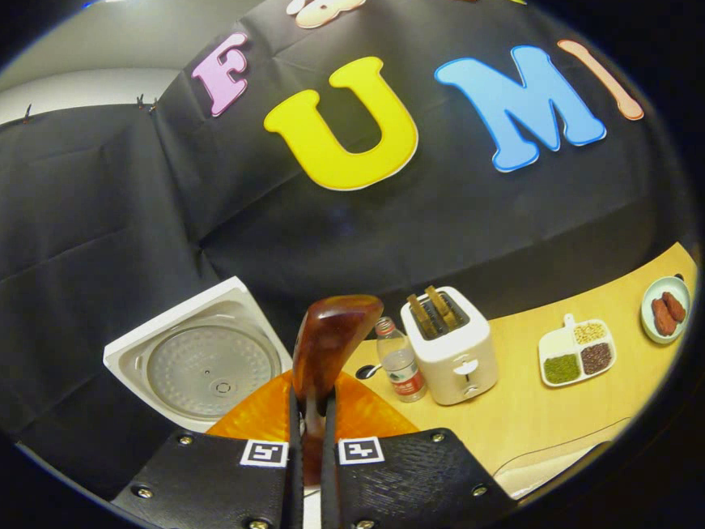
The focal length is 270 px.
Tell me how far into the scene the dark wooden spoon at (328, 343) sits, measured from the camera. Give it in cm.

8.7

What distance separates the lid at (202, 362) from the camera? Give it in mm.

285

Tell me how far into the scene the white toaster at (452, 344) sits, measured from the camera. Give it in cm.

36.1

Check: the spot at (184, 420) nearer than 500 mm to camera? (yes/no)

Yes

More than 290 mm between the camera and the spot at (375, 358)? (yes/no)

Yes

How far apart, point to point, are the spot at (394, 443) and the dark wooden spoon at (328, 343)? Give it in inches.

1.9

